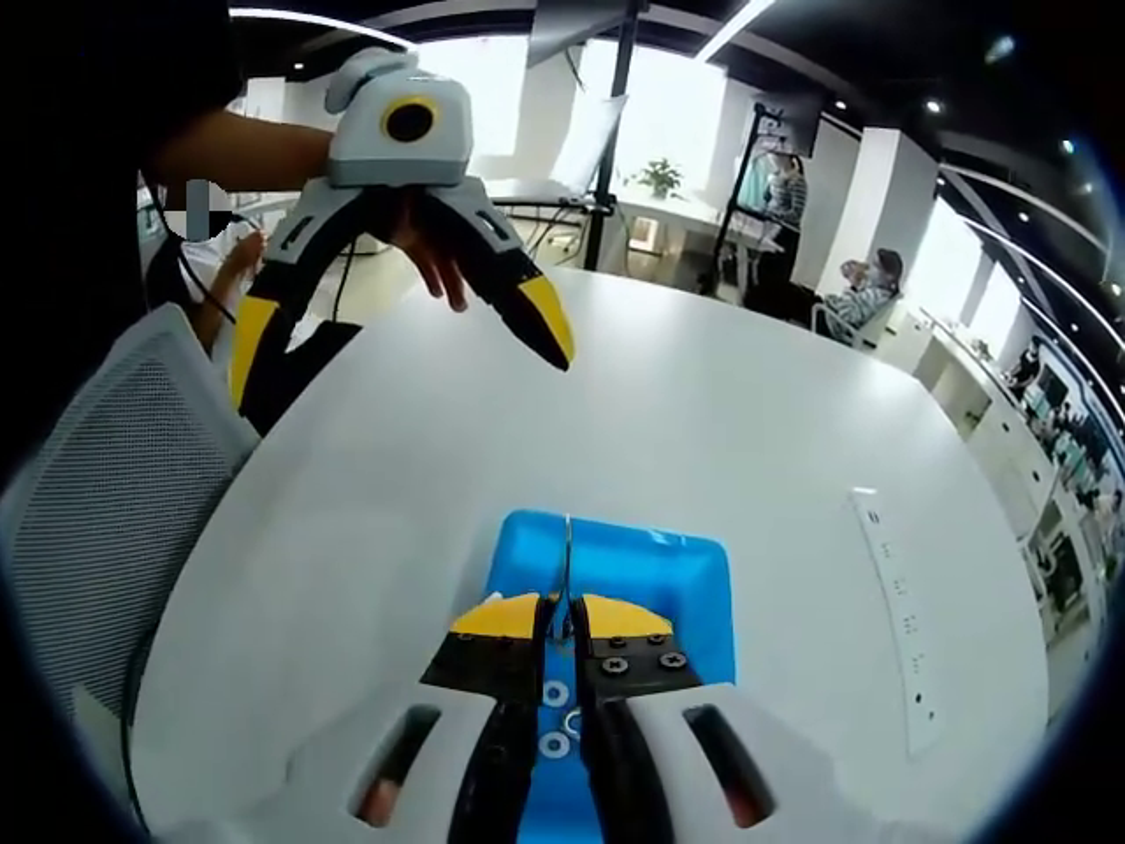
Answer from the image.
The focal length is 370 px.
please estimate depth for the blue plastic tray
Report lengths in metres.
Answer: 0.201 m
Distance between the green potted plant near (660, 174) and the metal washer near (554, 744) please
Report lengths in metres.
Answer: 3.188 m
